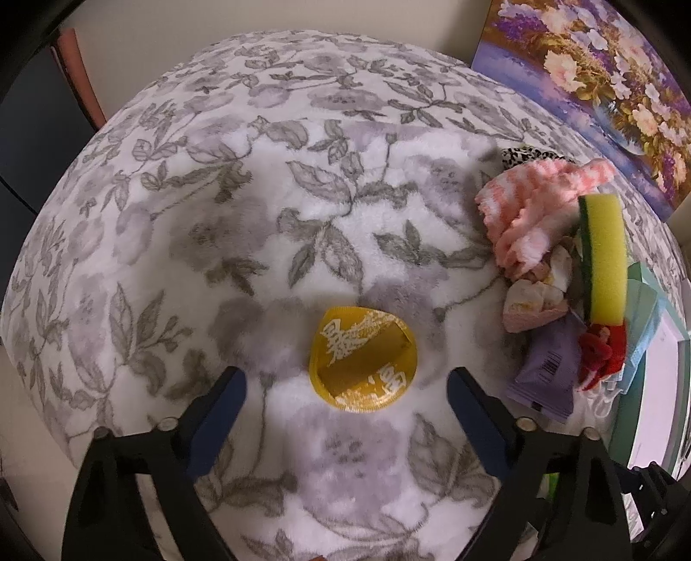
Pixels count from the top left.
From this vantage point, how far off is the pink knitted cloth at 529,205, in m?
0.134 meters
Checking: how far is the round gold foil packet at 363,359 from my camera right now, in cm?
11.7 centimeters
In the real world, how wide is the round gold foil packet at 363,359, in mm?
49 millimeters
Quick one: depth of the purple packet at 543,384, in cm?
10.9 centimeters
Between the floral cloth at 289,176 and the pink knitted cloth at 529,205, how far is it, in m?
0.164 meters
